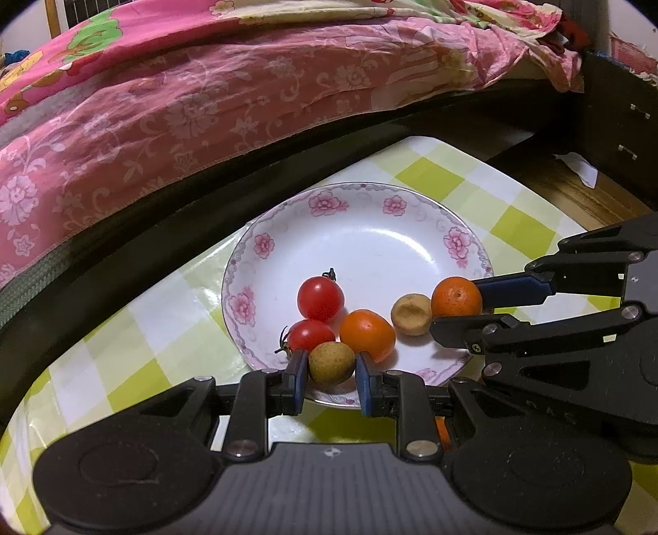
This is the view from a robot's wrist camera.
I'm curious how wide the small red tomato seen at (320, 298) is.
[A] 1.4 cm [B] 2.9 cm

B

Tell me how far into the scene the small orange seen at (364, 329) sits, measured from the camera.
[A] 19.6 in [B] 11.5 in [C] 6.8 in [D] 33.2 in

C

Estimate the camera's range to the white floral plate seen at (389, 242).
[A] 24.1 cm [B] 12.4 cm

A

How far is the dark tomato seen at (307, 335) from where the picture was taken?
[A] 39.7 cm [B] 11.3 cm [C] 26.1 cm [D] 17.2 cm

D

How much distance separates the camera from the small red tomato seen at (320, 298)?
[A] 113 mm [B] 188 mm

B

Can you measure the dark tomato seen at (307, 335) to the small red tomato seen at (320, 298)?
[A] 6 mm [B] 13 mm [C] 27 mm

C

